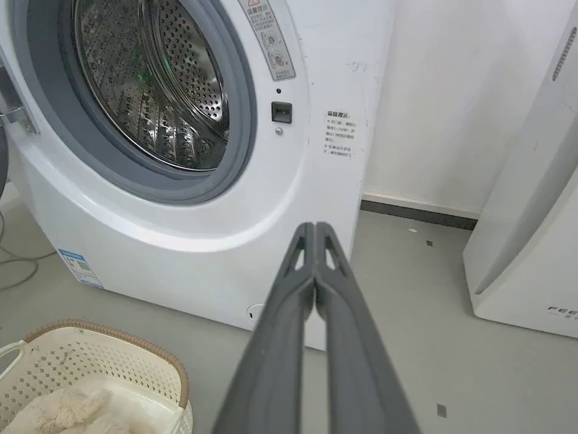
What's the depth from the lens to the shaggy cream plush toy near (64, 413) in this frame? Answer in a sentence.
The range from the camera to the shaggy cream plush toy near (64, 413) is 52.2 cm.
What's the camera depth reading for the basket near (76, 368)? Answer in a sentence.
The z-distance from the camera to the basket near (76, 368) is 55.0 cm.
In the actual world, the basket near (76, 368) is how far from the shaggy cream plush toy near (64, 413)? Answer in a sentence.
The Euclidean distance from the basket near (76, 368) to the shaggy cream plush toy near (64, 413) measures 7.2 cm.
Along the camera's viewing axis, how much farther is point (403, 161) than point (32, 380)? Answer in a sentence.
The camera's distance to point (403, 161) is greater than its distance to point (32, 380) by 34.6 cm.
